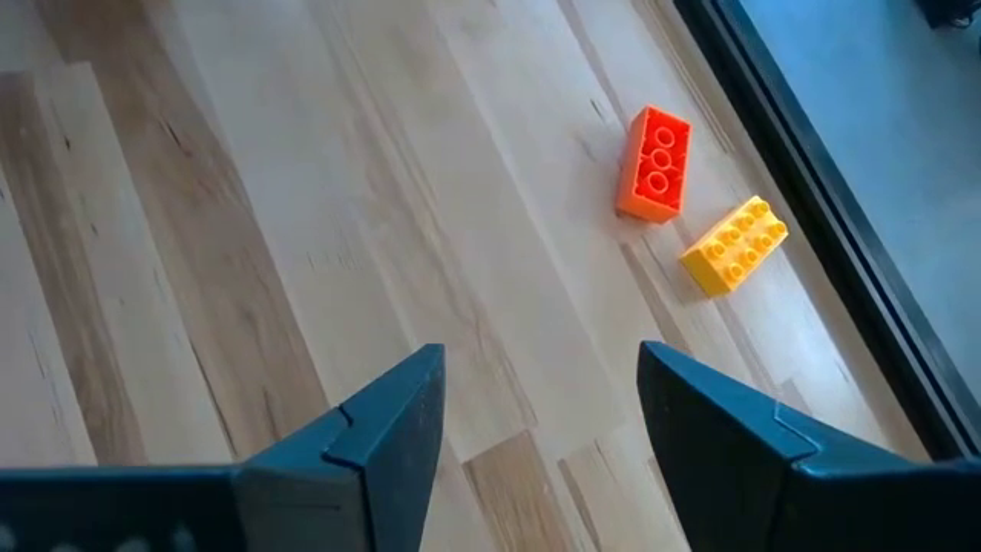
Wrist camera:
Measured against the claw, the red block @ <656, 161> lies right.
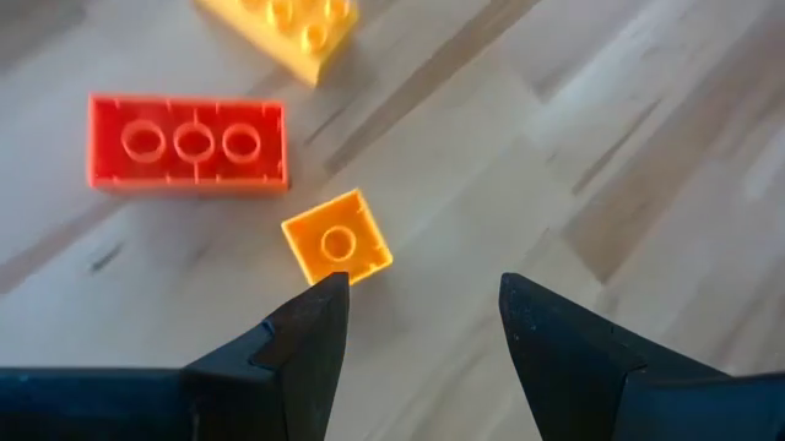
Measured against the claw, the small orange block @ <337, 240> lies left.
